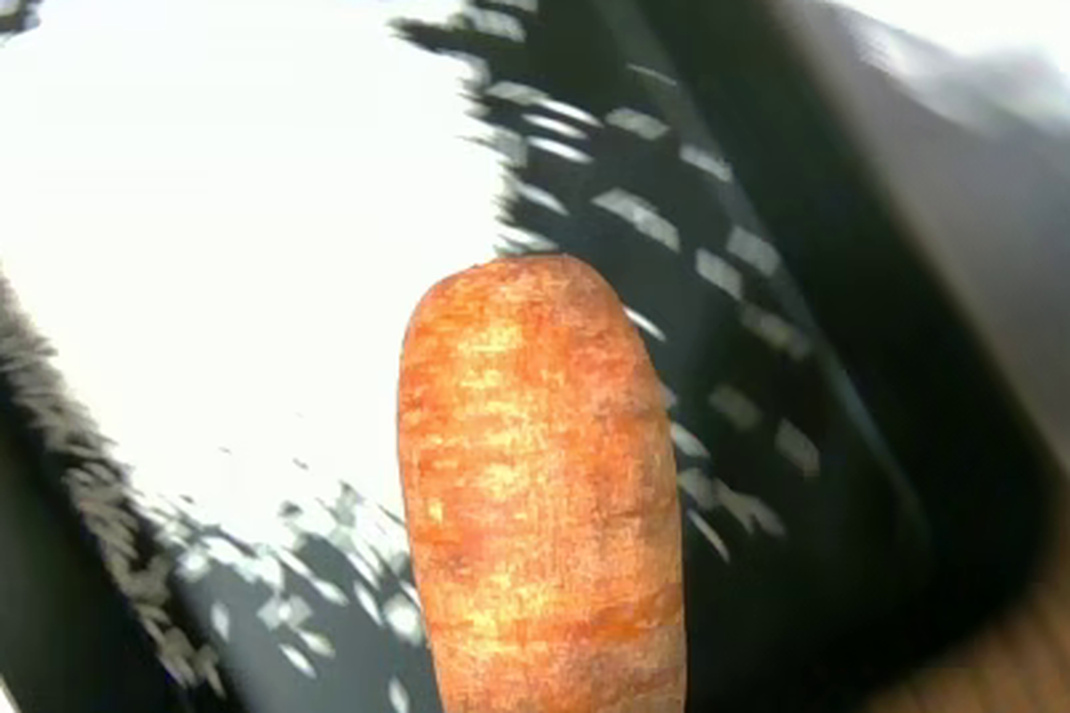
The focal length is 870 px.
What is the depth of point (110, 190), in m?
0.19
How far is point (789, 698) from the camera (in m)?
0.20
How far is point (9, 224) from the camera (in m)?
0.19
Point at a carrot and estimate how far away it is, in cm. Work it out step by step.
Pixel: (538, 482)
Endpoints: (426, 618), (680, 588)
Size in the image = √((680 − 426)² + (618 − 588)²) = 256 px
Actual size ≈ 2.5 cm
Depth = focal length × actual size / size in the image = 870 × 2.5 / 256 = 8.5 cm
